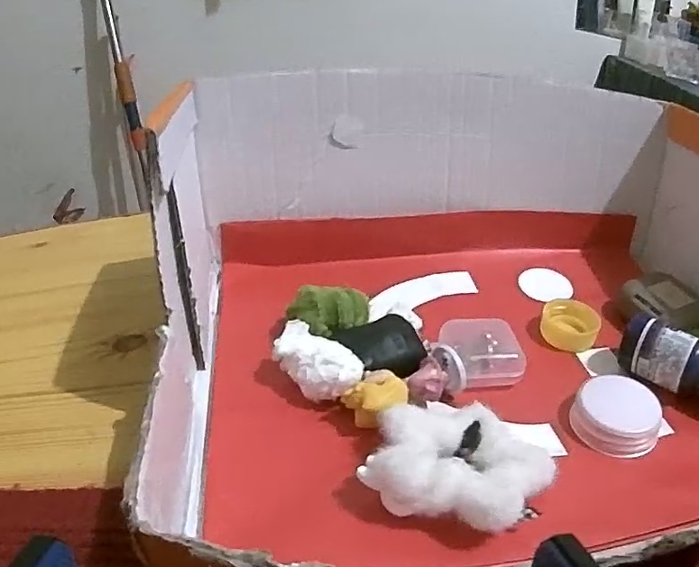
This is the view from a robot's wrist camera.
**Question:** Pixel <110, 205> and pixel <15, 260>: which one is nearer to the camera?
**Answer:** pixel <15, 260>

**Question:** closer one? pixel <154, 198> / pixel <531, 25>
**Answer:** pixel <154, 198>

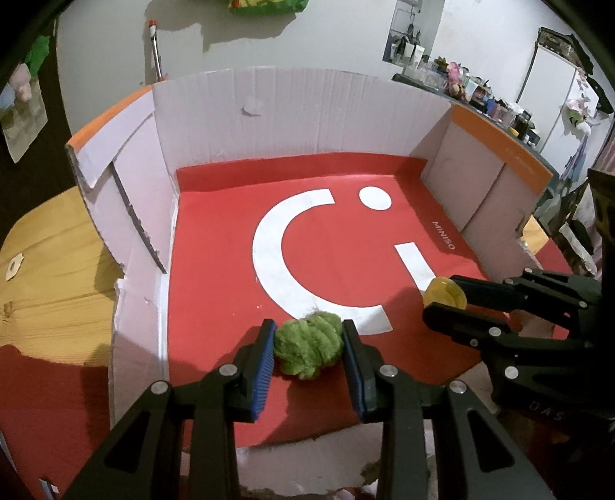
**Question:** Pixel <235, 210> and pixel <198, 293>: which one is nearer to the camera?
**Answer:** pixel <198, 293>

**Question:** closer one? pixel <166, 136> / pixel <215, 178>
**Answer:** pixel <166, 136>

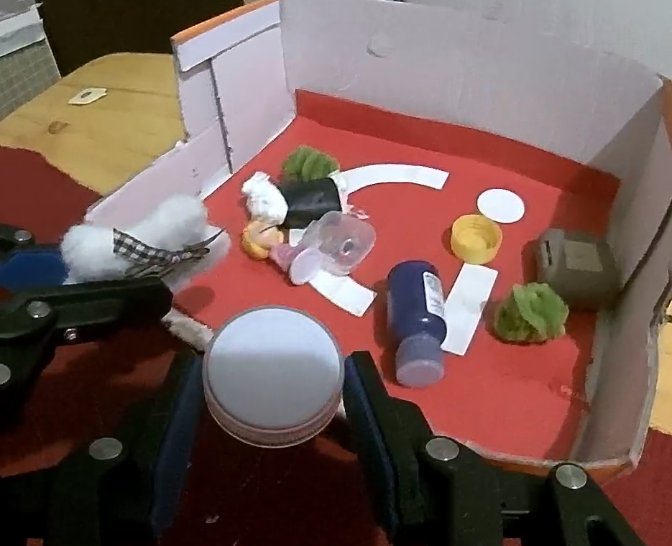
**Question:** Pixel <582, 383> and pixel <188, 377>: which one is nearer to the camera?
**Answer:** pixel <188, 377>

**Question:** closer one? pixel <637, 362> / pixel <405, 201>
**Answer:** pixel <637, 362>

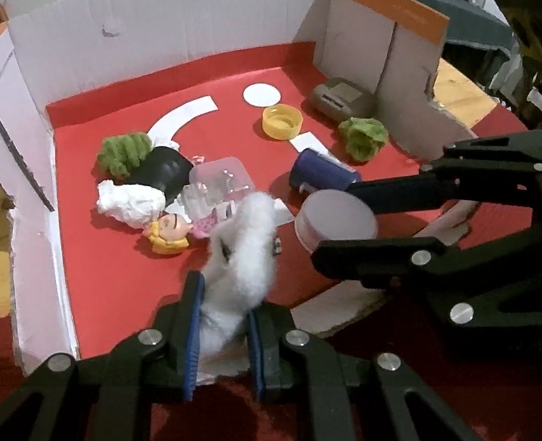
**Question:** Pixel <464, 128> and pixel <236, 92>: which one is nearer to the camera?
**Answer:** pixel <464, 128>

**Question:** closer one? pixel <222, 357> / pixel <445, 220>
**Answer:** pixel <222, 357>

